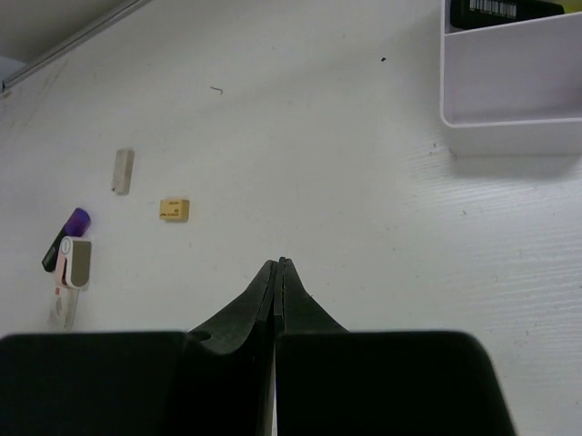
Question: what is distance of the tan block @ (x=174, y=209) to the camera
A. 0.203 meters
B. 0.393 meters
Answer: B.

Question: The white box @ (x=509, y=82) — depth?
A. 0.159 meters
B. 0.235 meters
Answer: B.

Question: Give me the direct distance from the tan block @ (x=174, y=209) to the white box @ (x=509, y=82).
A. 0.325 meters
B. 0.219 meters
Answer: A.

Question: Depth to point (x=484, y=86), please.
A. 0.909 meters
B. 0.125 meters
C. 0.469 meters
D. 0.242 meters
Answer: D.

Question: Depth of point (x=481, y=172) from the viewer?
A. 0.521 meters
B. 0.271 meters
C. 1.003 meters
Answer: B.

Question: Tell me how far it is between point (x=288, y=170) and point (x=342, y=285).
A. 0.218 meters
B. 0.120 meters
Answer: B.

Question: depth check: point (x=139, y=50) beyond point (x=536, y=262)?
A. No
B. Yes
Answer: B.

